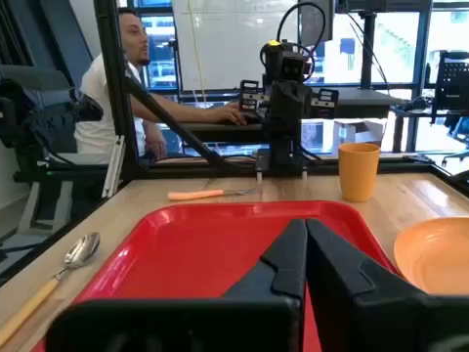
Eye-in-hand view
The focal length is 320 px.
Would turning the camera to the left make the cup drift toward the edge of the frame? Yes.
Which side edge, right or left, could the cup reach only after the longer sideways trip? Left.
